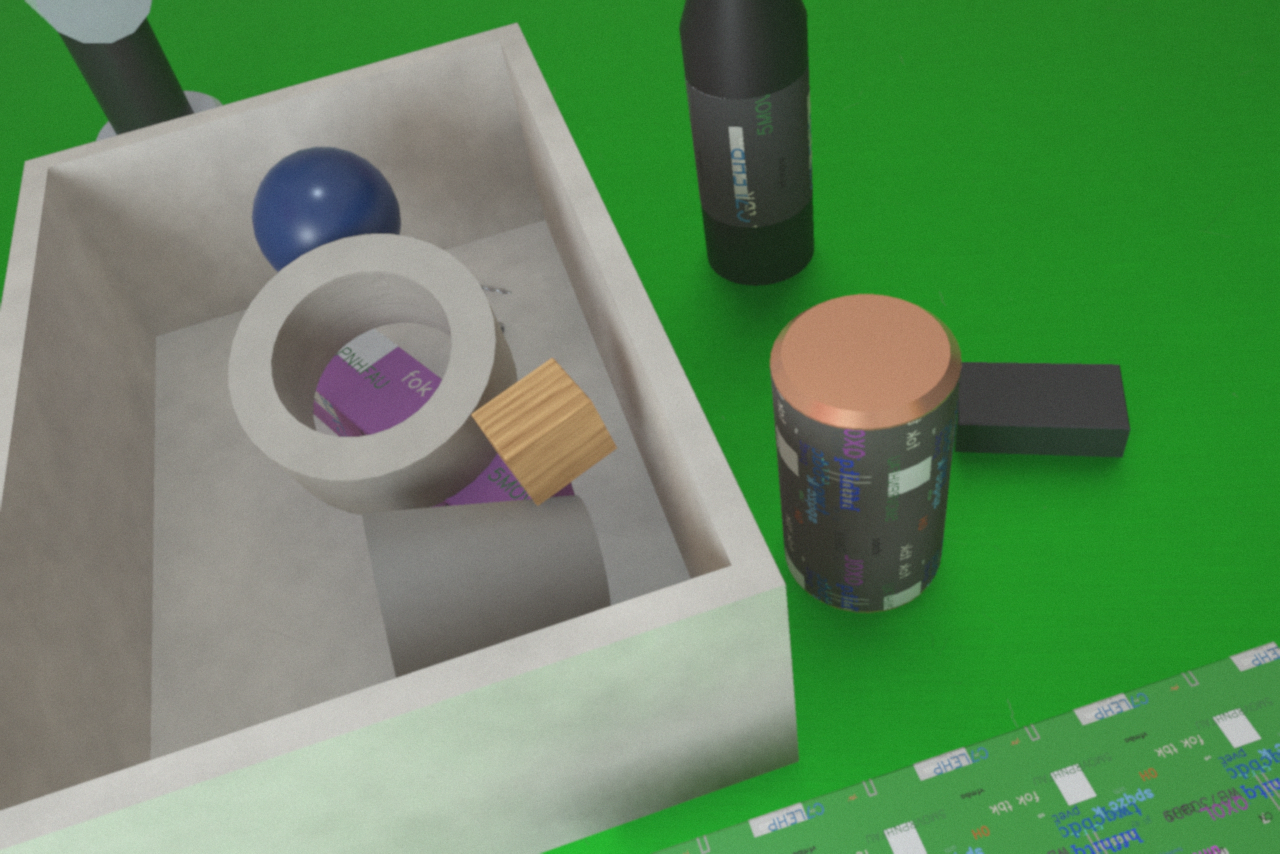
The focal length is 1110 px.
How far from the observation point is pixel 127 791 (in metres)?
0.315

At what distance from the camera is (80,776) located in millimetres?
394

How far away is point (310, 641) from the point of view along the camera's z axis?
483 millimetres

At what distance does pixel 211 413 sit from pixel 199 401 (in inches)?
0.54

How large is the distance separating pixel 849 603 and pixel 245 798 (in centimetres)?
23.9

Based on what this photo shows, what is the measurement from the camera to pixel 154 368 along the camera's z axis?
619 millimetres

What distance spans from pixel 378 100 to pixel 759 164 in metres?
0.203

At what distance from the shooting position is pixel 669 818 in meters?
0.411

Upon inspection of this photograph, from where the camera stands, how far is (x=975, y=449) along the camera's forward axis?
19.75 inches

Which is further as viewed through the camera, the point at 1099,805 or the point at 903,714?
the point at 903,714

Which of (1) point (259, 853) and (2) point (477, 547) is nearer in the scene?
(1) point (259, 853)

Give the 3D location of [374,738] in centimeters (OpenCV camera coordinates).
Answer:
(-7.8, 9.1, 32.4)

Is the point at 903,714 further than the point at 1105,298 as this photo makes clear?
No

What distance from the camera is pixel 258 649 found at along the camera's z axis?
1.589 feet

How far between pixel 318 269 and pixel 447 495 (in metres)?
0.111

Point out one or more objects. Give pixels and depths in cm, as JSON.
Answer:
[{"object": "box", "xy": [1042, 409], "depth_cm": 48.9}, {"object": "block", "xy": [545, 430], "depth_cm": 40.6}]

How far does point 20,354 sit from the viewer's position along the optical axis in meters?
0.456

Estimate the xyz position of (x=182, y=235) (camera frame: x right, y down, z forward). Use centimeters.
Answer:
(-24.8, -10.4, 60.1)
